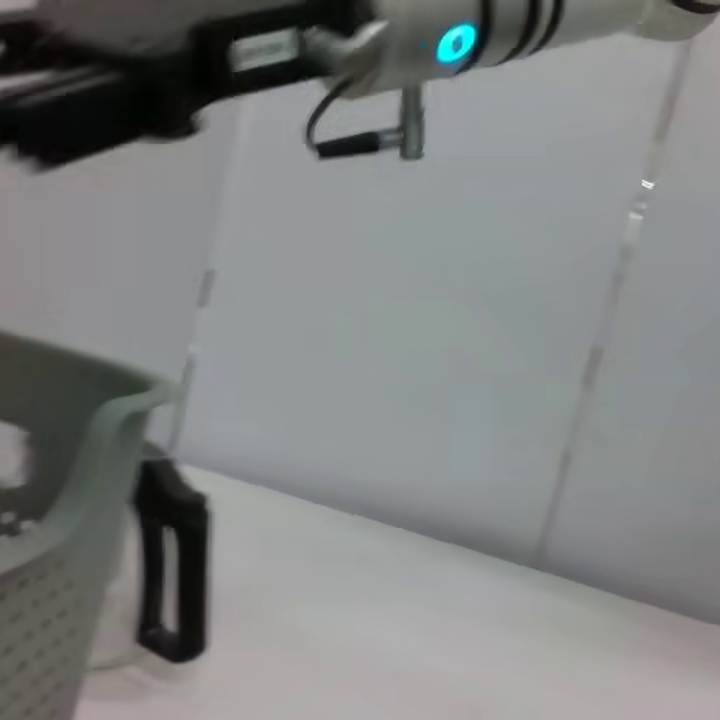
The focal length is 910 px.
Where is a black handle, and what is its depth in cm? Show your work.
Pixel: (168, 506)
Edges: (172, 461), (172, 662)
Apparent span = 662 - 461 = 201 px
True span ~ 10.9 cm
Distance from the camera = focal length * true span / apparent span = 910 * 10.9 / 201 = 49.3 cm
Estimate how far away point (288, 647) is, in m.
0.589
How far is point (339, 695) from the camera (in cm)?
54.3
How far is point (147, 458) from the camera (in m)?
0.508
